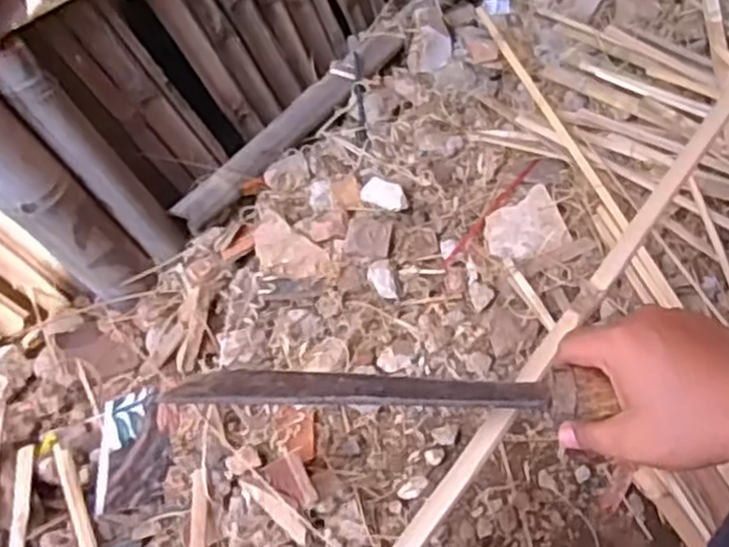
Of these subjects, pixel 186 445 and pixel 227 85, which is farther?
pixel 227 85

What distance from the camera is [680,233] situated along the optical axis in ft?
2.913

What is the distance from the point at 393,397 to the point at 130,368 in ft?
2.001

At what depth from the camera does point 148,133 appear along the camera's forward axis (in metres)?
0.985

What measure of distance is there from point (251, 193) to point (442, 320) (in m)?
0.310

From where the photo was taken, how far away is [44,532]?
89.5 cm

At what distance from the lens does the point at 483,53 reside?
1127 millimetres

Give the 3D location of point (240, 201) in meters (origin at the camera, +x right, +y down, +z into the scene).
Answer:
(-0.152, -0.101, 1.041)

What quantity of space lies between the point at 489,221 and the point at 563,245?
0.105 metres

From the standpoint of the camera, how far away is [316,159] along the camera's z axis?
1.046 meters

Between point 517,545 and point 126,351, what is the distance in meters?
0.516

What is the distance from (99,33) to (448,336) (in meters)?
0.526

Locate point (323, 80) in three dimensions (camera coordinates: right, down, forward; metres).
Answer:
(-0.050, -0.283, 1.090)

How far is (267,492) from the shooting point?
87.1cm

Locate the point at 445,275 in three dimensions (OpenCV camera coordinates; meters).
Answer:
(0.113, 0.000, 0.965)

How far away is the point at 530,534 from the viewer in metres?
0.805

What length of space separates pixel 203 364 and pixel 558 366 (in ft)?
2.002

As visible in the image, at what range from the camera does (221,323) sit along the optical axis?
0.949 meters

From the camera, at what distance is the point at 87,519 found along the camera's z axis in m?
0.878
